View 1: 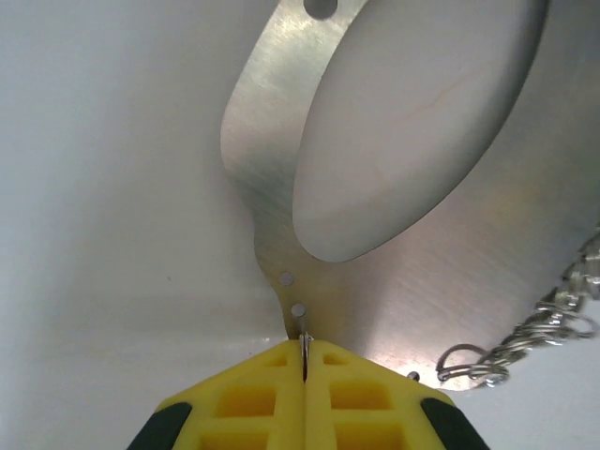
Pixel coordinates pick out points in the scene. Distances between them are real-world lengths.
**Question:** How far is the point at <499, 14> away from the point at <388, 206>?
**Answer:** 2.6in

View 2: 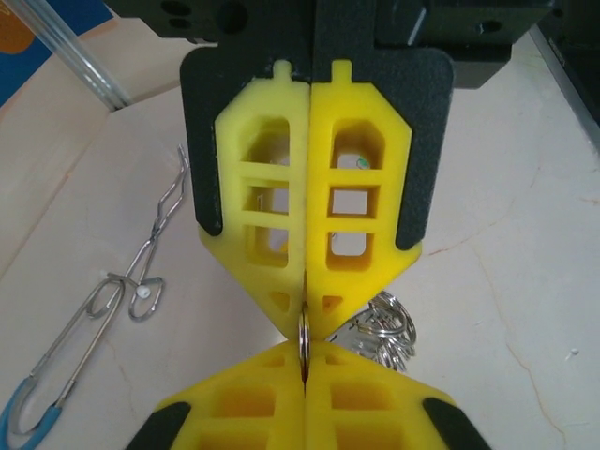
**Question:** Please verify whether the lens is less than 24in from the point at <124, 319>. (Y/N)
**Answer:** Y

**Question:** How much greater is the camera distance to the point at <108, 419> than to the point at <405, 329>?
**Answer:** 2.6in

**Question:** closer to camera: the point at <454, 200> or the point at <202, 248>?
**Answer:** the point at <454, 200>

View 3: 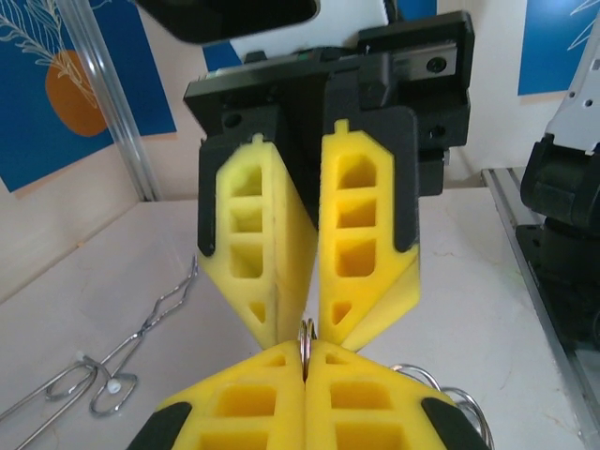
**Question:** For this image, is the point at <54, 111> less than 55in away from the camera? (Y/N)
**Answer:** Y

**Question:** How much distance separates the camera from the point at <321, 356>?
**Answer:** 3.2in

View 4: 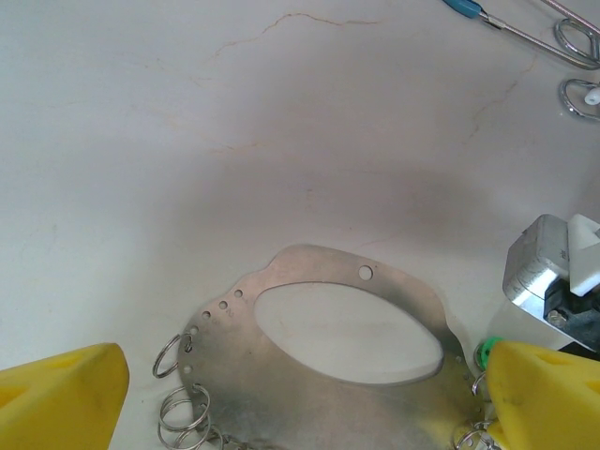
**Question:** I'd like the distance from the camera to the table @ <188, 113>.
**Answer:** 8.4in

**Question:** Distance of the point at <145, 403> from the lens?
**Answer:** 6.6in

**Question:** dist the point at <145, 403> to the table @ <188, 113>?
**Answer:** 6.0in

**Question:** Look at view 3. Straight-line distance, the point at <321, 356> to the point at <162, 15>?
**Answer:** 3.5in

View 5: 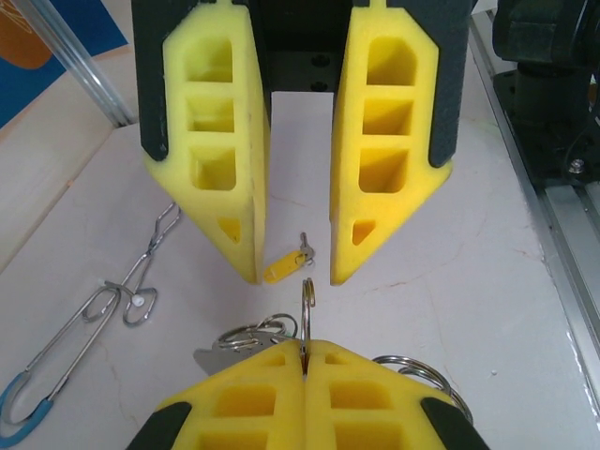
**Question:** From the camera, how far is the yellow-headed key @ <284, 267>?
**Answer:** 14.6in

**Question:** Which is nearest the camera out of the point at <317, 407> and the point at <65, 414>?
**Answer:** the point at <317, 407>

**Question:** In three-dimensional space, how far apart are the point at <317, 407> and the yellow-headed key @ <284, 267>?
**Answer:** 12.2in

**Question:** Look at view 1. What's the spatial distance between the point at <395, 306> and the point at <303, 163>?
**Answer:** 2.2in

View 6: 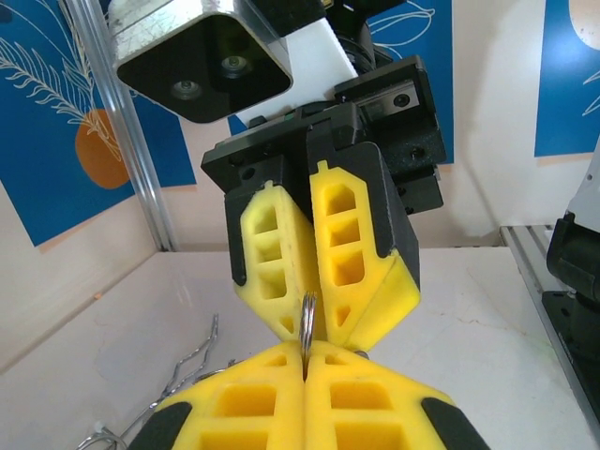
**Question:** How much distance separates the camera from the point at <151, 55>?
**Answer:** 3.7in

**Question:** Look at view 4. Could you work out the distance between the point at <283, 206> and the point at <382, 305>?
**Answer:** 3.2in

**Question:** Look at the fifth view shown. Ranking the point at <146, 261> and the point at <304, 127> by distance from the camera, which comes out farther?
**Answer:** the point at <304, 127>

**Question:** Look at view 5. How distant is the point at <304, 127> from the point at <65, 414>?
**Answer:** 17.3in

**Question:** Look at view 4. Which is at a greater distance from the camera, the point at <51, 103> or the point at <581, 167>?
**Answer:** the point at <581, 167>

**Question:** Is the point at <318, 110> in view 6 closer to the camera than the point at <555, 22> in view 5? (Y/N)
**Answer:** Y

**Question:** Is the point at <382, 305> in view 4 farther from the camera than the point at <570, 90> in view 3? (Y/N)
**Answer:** N

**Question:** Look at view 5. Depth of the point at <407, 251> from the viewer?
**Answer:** 13.4in

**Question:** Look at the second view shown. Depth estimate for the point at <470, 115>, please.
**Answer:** 13.2in

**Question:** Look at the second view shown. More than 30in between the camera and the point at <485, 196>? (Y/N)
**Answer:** N

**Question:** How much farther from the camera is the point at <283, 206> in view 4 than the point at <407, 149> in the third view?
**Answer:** 4.5in

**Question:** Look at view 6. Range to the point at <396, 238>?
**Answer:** 4.4in

